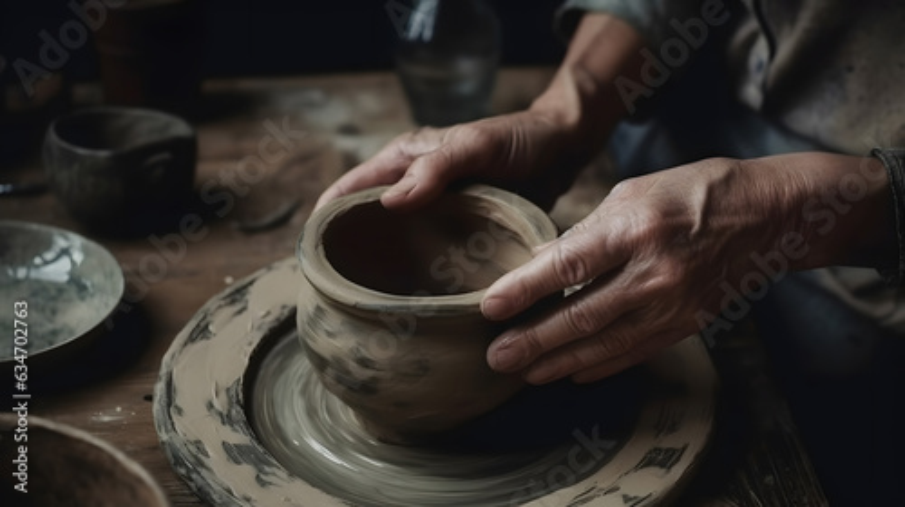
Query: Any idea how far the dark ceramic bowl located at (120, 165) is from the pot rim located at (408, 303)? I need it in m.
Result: 0.36 meters
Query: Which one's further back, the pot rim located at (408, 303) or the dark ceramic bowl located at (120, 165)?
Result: the dark ceramic bowl
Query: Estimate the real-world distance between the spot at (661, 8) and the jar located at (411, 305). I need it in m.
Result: 0.48 meters
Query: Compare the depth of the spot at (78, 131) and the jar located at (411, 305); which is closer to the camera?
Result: the jar located at (411, 305)
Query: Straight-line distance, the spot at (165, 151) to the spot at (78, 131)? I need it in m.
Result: 0.10 meters
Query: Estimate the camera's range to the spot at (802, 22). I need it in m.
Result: 1.28 meters
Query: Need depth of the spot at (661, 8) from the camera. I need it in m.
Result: 1.34 meters
